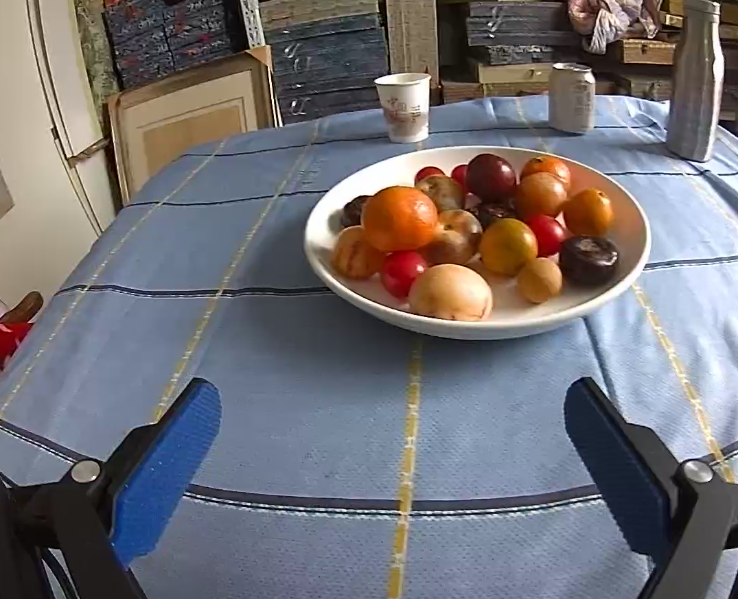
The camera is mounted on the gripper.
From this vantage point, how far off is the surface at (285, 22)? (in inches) 45.1
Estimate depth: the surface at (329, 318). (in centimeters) 28.5
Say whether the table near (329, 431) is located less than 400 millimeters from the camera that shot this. Yes.
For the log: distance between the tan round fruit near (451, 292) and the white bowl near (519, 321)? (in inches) 1.5
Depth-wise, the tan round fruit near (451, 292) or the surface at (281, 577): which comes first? surface at (281, 577)
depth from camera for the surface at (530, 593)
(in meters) 0.133
